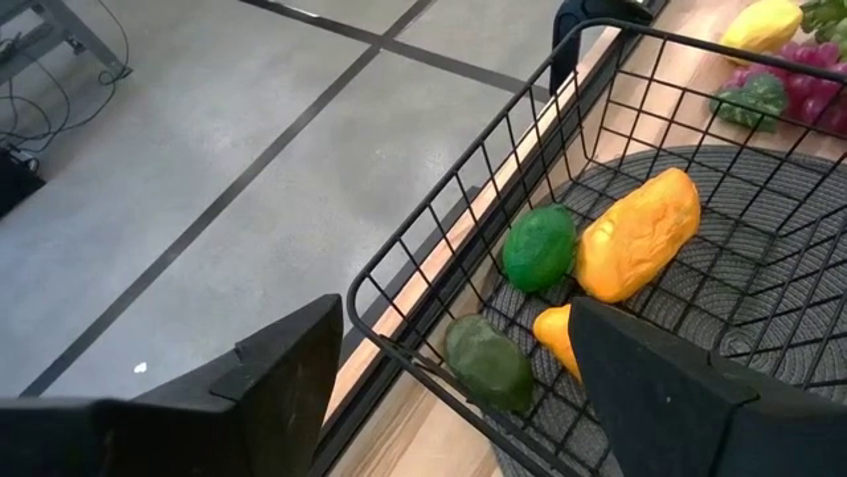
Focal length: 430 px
Question: Gripper's leading side when heading for the green fruit at pixel (543, 236), camera view: left or right?
Answer: right

Question: Would the basket at pixel (745, 296) be left of centre in a horizontally flipped copy of this image?
Answer: yes

